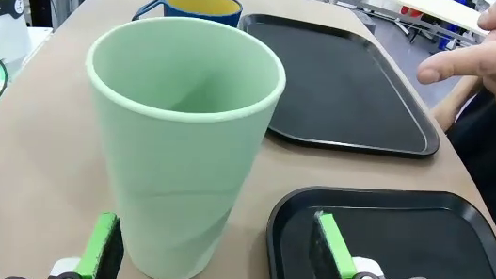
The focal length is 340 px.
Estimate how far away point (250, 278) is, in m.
0.236
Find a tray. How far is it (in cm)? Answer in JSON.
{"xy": [431, 235], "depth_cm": 27.8}
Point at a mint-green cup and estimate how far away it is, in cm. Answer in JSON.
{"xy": [188, 89], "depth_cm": 20.3}
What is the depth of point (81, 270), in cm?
9.7
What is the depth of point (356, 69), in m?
0.517
